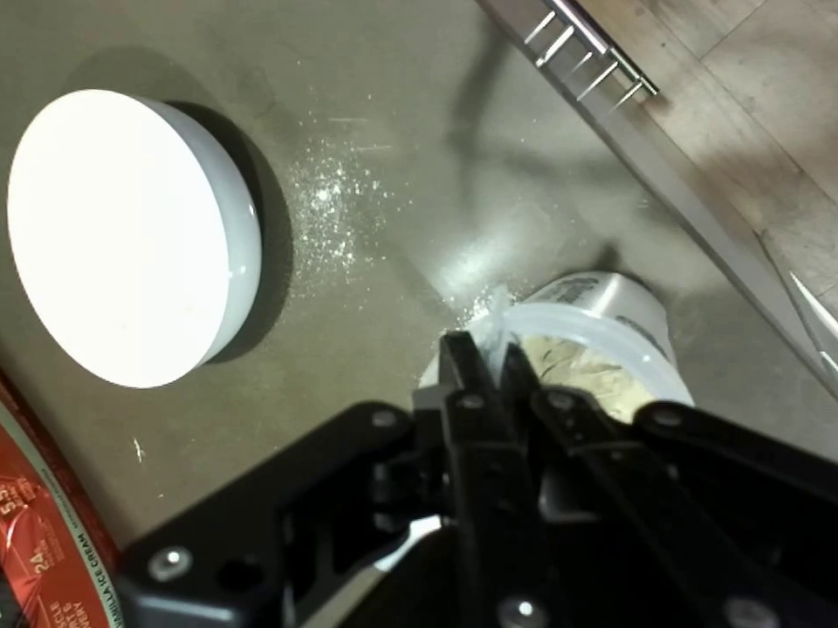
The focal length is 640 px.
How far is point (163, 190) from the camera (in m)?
0.349
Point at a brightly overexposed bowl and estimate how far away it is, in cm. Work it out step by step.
Pixel: (133, 228)
Endpoints: (56, 99), (205, 360)
Size in pixels = sqrt((205 - 56)^2 + (360 - 99)^2) = 301 px
Actual size: about 16.3 cm
Depth = focal length * actual size / size in pixels = 640 * 16.3 / 301 = 34.7 cm
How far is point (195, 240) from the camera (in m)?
0.348
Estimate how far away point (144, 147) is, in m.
0.342
